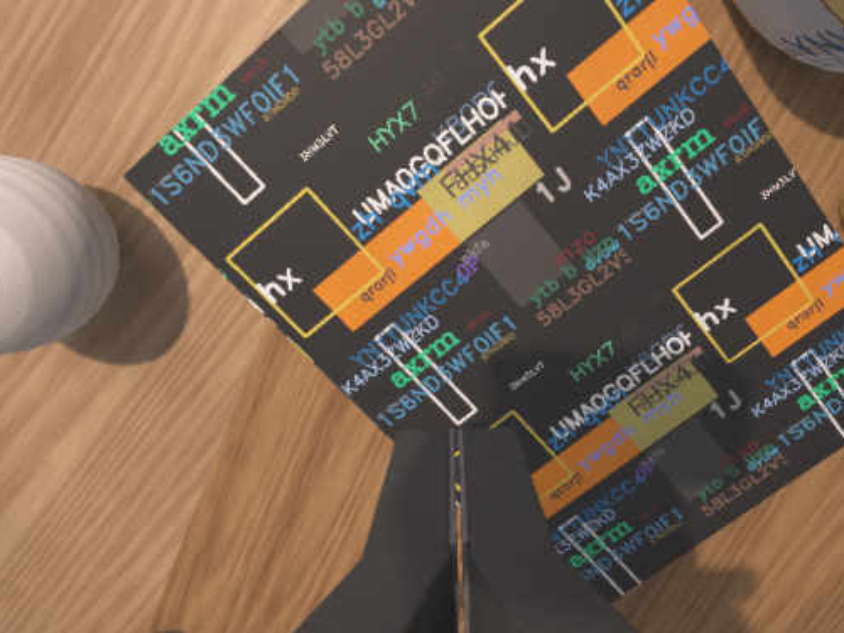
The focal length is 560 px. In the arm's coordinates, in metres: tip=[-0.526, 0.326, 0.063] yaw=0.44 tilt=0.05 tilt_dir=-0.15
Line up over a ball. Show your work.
Ball: at (5, 255)
Going straight down, the gripper lands at: (445, 354)
Error right in the picture ≈ -0.083 m
Error up in the picture ≈ 0.036 m
Picture right, in the arm's axes = (cos(yaw), sin(yaw)) = (cos(0.44), sin(0.44)) = (0.905, 0.426)
Picture up, in the arm's axes = (-sin(yaw), cos(yaw)) = (-0.426, 0.905)
Move = error right × picture right + error up × picture up = -0.083 × (0.905, 0.426) + 0.036 × (-0.426, 0.905) = (-0.090, -0.003) m
Target = tip + move = (-0.526, 0.326) + (-0.090, -0.003) = (-0.616, 0.323) m
Distance to move = √((-0.090)² + (-0.003)²) = 0.090 m
Lined up already (within 0.02 m)? 0.090 ≥ 0.02, so no
